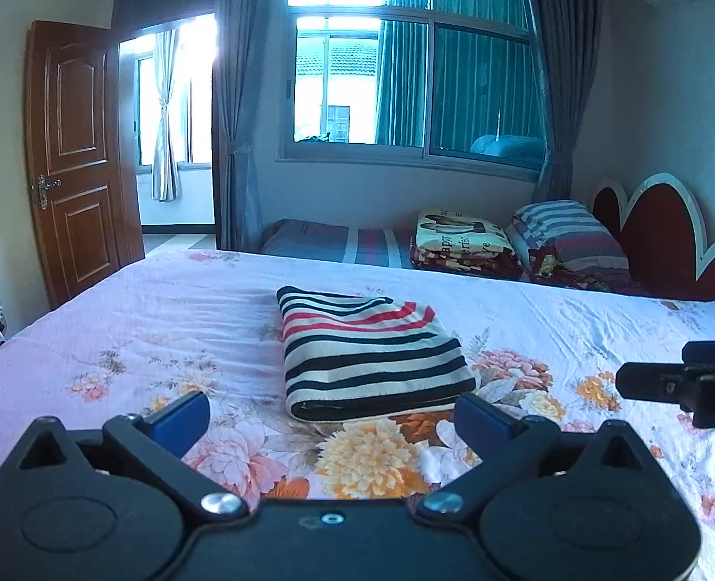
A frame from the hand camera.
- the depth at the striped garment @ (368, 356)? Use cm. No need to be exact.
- About 44 cm
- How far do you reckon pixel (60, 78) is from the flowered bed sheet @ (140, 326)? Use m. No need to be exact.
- About 1.98 m
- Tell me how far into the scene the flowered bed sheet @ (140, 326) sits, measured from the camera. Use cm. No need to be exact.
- About 56 cm
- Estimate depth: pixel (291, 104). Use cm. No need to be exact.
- About 198 cm
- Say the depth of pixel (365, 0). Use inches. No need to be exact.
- About 70 in
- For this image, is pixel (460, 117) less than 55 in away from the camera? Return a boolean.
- False
